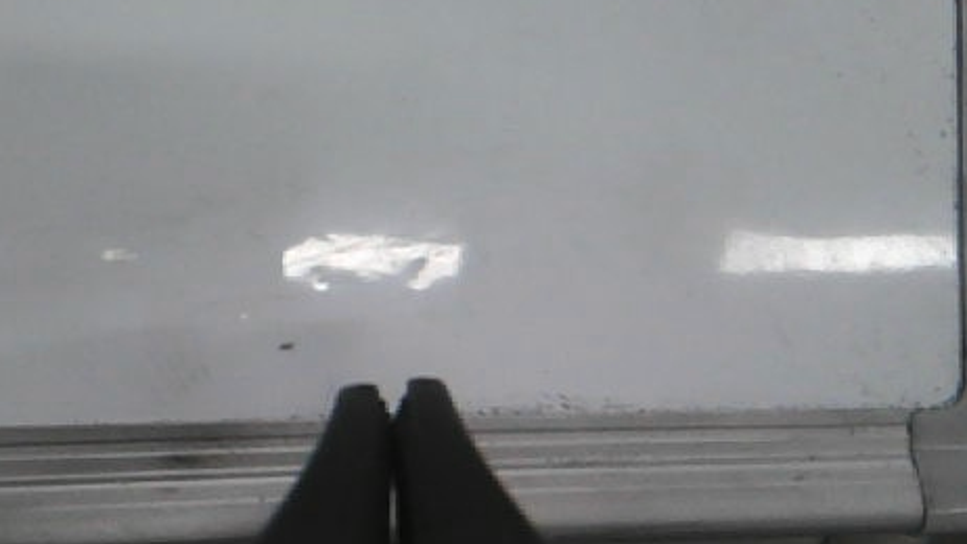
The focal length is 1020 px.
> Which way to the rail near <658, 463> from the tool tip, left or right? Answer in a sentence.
To line up with the rail near <658, 463>, the gripper must shift right.
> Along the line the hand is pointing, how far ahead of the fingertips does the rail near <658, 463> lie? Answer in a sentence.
The along-axis distance from the fingertips to the rail near <658, 463> works out to 1.7 in.
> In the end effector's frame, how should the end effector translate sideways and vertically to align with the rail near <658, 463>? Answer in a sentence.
To line the gripper up with the rail near <658, 463> in its own frame, it should move 1.7 in right and 1.3 in down.
